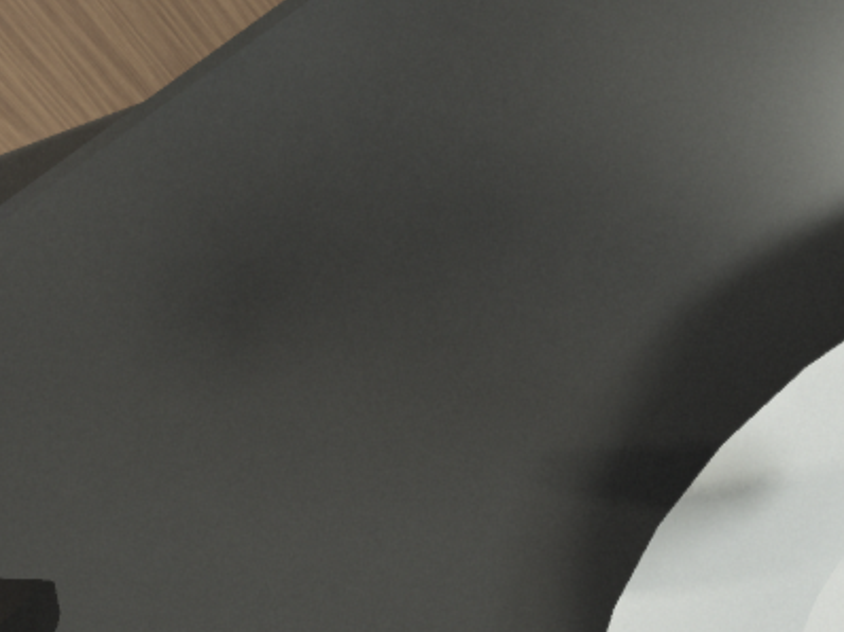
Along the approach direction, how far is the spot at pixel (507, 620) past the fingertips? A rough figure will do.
Approximately 0.03 m
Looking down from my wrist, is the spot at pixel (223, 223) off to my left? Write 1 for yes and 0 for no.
1
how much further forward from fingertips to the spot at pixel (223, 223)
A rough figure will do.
Approximately 0.03 m
